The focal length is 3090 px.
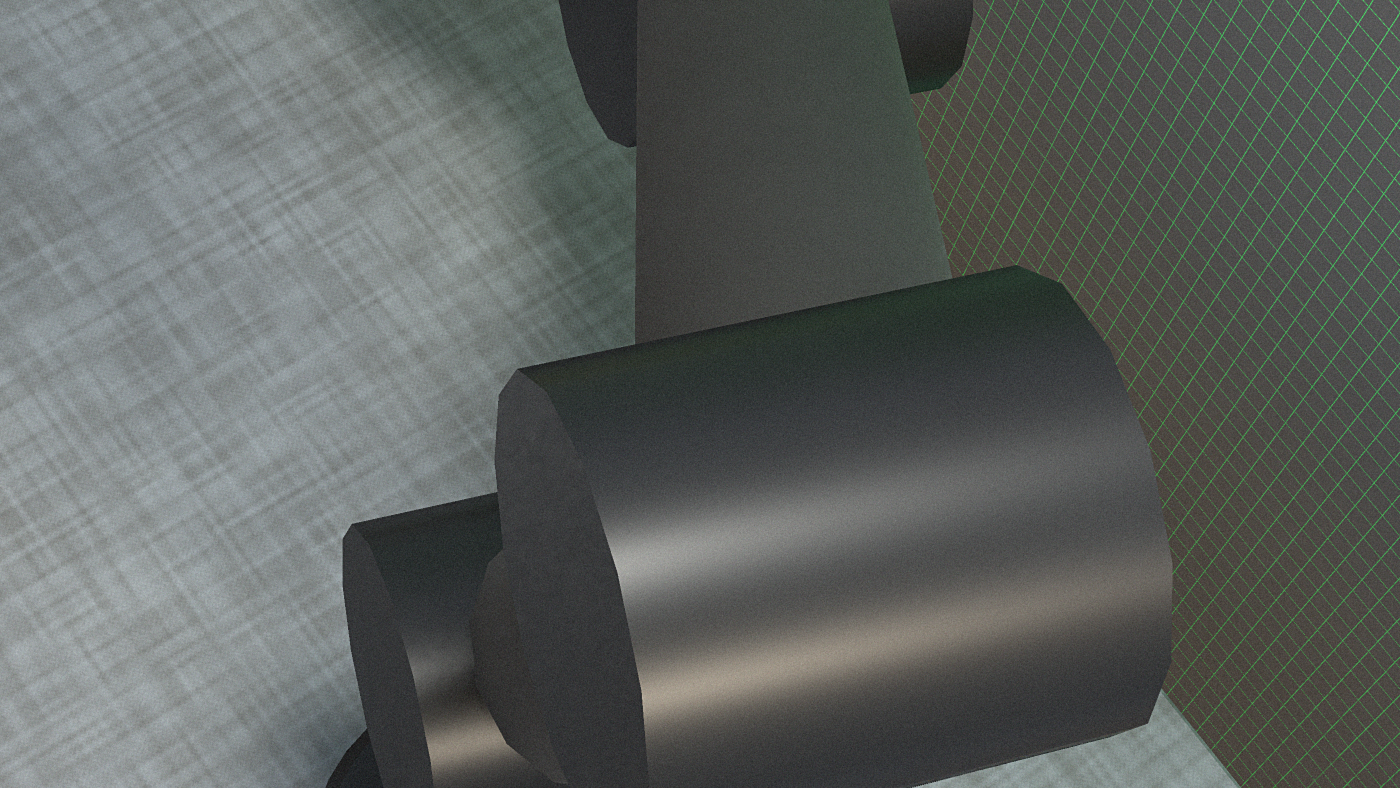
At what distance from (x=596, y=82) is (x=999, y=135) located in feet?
0.699

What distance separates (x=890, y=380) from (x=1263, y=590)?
1.771 feet

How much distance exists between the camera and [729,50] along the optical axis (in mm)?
667

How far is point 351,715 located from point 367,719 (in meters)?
0.156

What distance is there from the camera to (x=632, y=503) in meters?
0.473

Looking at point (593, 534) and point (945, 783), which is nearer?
point (593, 534)

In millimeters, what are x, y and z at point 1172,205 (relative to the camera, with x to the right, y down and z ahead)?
(143, -57, 937)

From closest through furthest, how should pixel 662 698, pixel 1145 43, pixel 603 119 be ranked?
1. pixel 662 698
2. pixel 603 119
3. pixel 1145 43

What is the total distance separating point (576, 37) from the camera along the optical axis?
0.838 m

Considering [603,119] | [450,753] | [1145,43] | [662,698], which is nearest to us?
[662,698]

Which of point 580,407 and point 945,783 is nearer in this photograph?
point 580,407

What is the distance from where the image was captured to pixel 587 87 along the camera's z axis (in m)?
0.838

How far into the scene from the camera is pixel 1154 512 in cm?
49.2

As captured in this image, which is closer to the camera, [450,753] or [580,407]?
[580,407]

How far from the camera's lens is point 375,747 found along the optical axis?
73.5 centimetres

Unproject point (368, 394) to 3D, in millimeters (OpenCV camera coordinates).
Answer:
(-101, 0, 938)

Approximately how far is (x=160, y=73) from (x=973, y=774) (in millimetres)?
336

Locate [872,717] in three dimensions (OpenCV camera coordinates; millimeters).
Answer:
(27, 51, 485)

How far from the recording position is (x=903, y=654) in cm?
48.2

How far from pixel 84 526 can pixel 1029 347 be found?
47.0cm

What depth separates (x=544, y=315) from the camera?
0.960m

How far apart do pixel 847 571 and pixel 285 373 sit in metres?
0.484

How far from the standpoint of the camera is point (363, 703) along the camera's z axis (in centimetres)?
73.9
